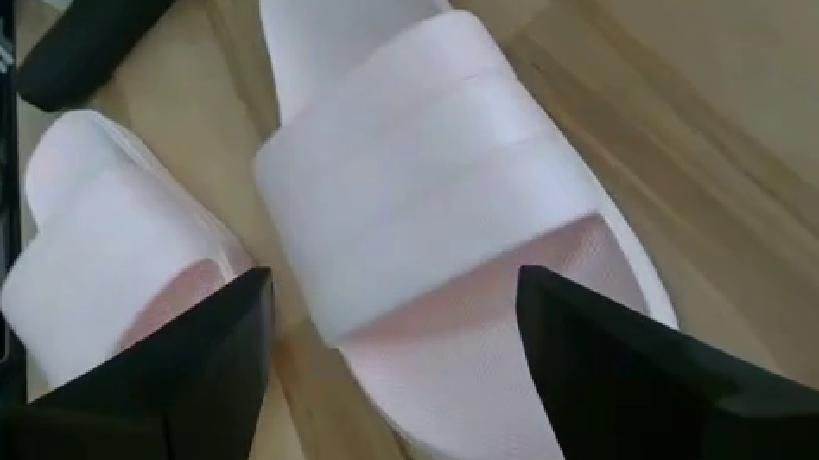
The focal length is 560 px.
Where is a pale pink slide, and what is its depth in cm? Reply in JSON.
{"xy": [429, 184], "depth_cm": 15.4}
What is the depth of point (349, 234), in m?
0.17
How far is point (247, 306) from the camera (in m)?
0.09
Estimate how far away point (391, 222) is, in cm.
15.8
